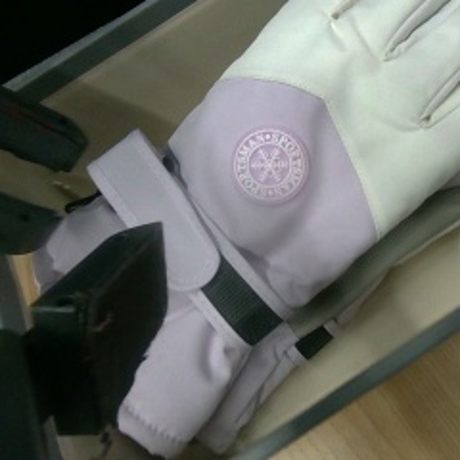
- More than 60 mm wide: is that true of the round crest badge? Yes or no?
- no
